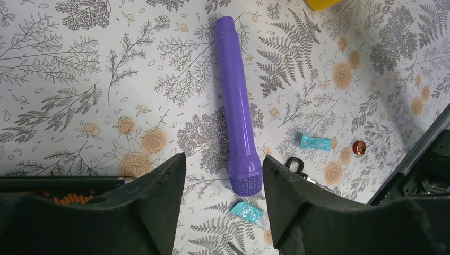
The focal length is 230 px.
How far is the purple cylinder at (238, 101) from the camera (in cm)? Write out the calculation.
True size ≈ 23.0 cm
Opposite edges: (231, 17), (247, 195)
Size in pixels = √((247 - 231)² + (195 - 17)²) = 179 px
Distance from the camera = focal length · true size / size in pixels = 230 · 23.0 / 179 = 29.6 cm
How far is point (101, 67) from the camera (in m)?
0.264
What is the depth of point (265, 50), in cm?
34.0
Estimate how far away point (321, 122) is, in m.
0.387
